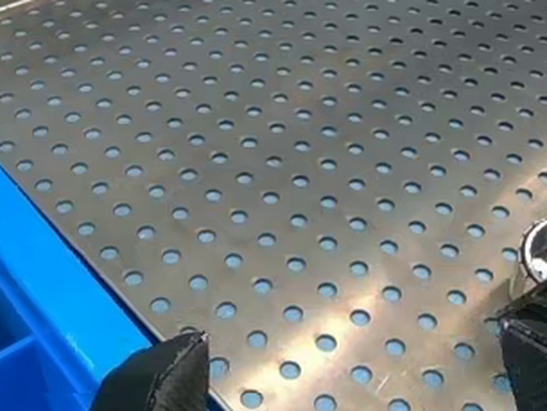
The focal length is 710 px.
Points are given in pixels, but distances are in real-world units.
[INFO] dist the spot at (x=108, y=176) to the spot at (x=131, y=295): 2.5 in
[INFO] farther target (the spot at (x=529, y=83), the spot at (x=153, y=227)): The spot at (x=529, y=83)
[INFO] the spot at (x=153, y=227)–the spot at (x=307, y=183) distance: 2.5 in
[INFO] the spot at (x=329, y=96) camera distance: 12.8 in
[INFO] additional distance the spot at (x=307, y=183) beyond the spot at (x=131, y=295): 1.7 in
